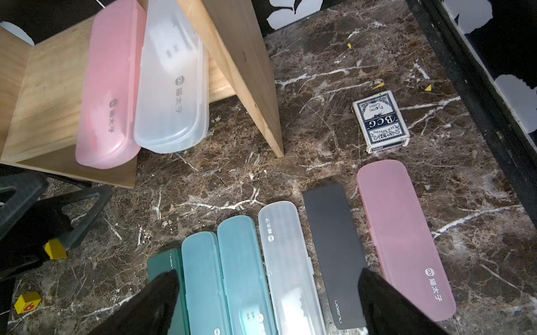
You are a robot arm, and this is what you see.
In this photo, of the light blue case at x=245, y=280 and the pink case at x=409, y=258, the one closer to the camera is the pink case.
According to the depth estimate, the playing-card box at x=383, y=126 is 0.33 meters from the camera.
